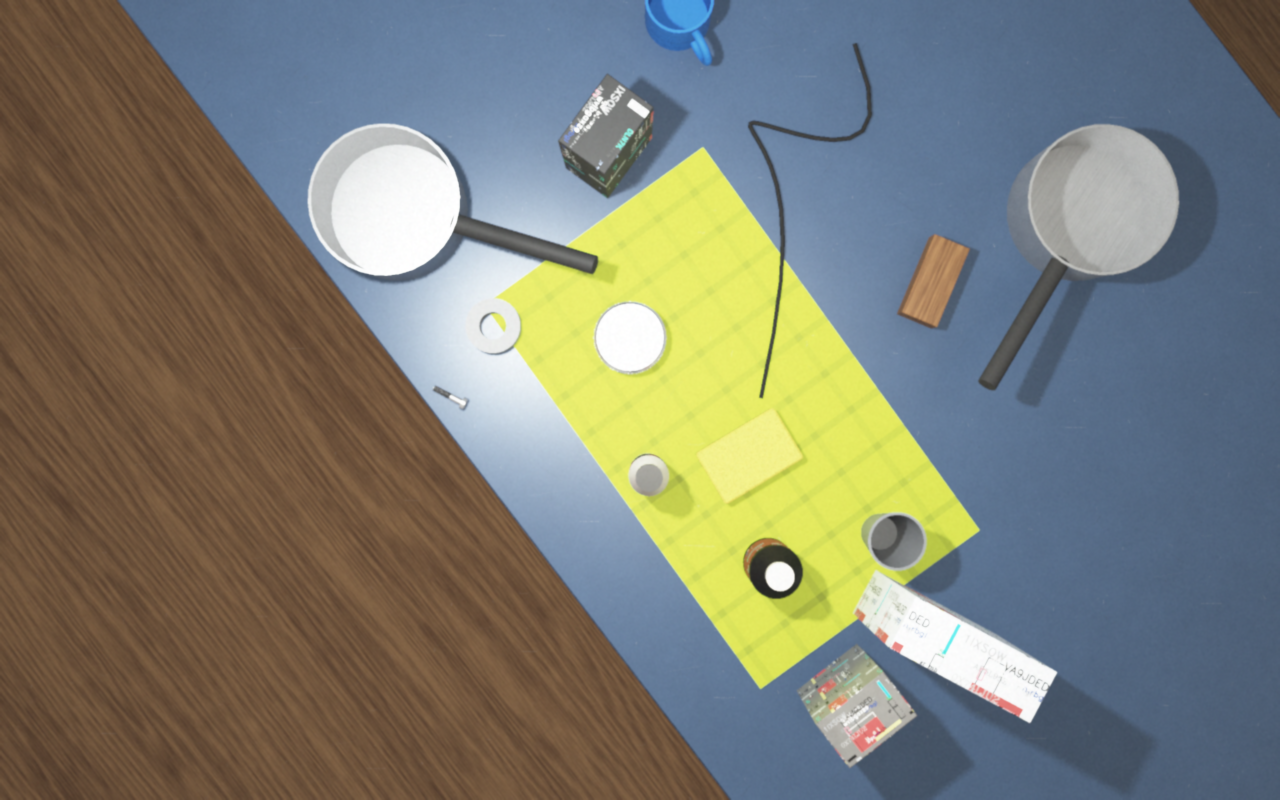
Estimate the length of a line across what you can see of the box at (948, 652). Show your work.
True size ≈ 6.3 cm
Endpoints: (938, 673), (967, 619)
Apparent size = √((967 - 938)² + (673 - 619)²) = 61 px
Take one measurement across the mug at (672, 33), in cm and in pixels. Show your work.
True size ≈ 6.9 cm
Endpoints: (648, 33), (706, 33)
Apparent size = 706 - 648 = 58 px
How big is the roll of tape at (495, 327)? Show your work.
True size ≈ 6.6 cm
Endpoints: (473, 306), (513, 345)
Apparent size = √((513 - 473)² + (345 - 306)²) = 56 px
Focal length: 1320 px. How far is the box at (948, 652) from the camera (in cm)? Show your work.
Depth = focal length × true size / apparent size = 1320 × 6.3 / 61 = 136.3 cm
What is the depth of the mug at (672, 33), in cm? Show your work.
Depth = focal length × true size / apparent size = 1320 × 6.9 / 58 = 157.0 cm
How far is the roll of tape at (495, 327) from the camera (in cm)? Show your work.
Depth = focal length × true size / apparent size = 1320 × 6.6 / 56 = 155.6 cm
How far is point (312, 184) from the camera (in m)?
1.486
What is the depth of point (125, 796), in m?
2.304
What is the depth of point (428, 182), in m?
1.578
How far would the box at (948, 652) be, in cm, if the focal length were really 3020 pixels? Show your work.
Depth = focal length × true size / apparent size = 3020 × 6.3 / 61 = 311.9 cm
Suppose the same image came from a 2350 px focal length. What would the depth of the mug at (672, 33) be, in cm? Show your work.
Depth = focal length × true size / apparent size = 2350 × 6.9 / 58 = 279.6 cm
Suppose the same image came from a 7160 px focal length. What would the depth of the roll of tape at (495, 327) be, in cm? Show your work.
Depth = focal length × true size / apparent size = 7160 × 6.6 / 56 = 843.9 cm
